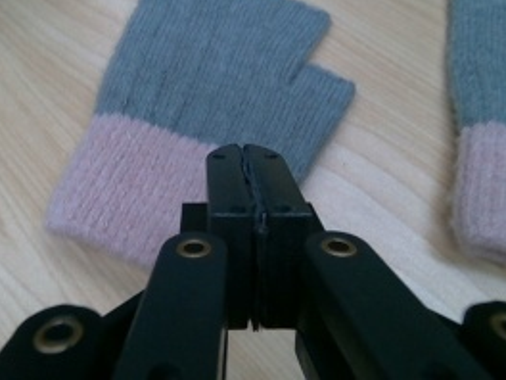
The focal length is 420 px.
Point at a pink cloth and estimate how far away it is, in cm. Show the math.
Location: (135, 169)
Opposite edges: (108, 250), (155, 126)
Size in pixels = √((155 − 108)² + (250 − 126)²) = 133 px
Real size ≈ 5.4 cm
Distance = focal length × real size / size in pixels = 420 × 5.4 / 133 = 17.1 cm
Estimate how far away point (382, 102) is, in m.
0.190
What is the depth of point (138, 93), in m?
0.187
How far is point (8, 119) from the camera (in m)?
0.187
